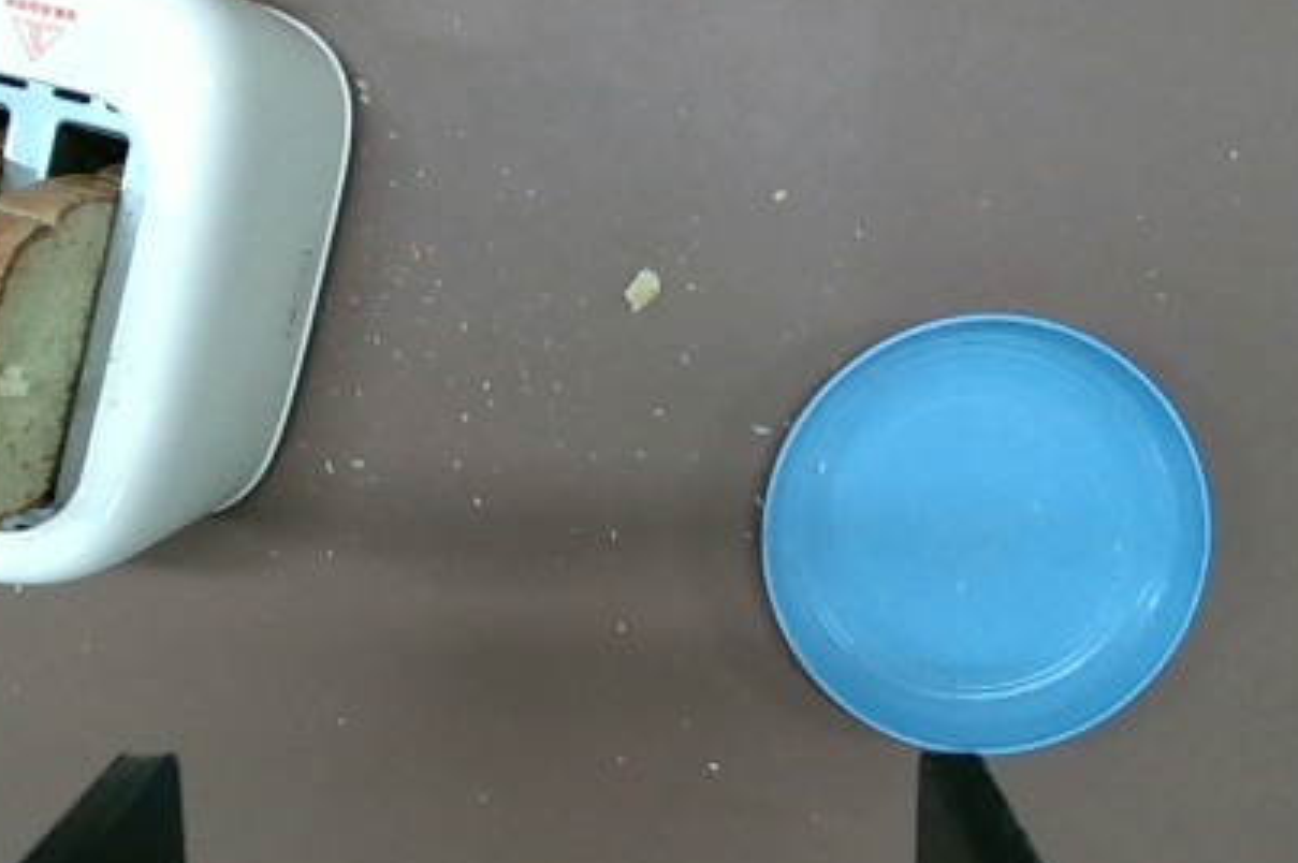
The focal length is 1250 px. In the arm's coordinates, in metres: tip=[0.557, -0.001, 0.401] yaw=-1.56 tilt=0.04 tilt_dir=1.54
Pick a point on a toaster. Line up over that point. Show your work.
Toaster: pixel (66, 43)
Spot straight below the gripper: (643, 363)
Gap right in the picture ~ -0.183 m
Gap up in the picture ~ 0.131 m
Picture right, in the arm's axes = (cos(yaw), sin(yaw)) = (cos(-1.56), sin(-1.56)) = (0.011, -1.000)
Picture up, in the arm's axes = (-sin(yaw), cos(yaw)) = (1.000, 0.011)
Move = gap right * picture right + gap up * picture up = -0.183 * (0.011, -1.000) + 0.131 * (1.000, 0.011) = (0.129, 0.184) m
New position = tip + move = (0.557, -0.001) + (0.129, 0.184) = (0.686, 0.183) m
Length of the move = sqrt(0.129**2 + 0.184**2) = 0.225 m
Already lined up (within 0.02 m)? 0.225 >= 0.02, so no
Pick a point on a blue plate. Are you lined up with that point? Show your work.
Blue plate: pixel (990, 494)
Spot straight below the gripper: (643, 363)
Gap right in the picture ~ 0.156 m
Gap up in the picture ~ -0.062 m
Picture right, in the arm's axes = (cos(yaw), sin(yaw)) = (cos(-1.56), sin(-1.56)) = (0.011, -1.000)
Picture up, in the arm's axes = (-sin(yaw), cos(yaw)) = (1.000, 0.011)
Move = gap right * picture right + gap up * picture up = 0.156 * (0.011, -1.000) + (-0.062) * (1.000, 0.011) = (-0.060, -0.157) m
New position = tip + move = (0.557, -0.001) + (-0.060, -0.157) = (0.497, -0.158) m
Length of the move = sqrt((-0.060)**2 + (-0.157)**2) = 0.168 m
Lined up (within 0.02 m)? 0.168 >= 0.02, so no
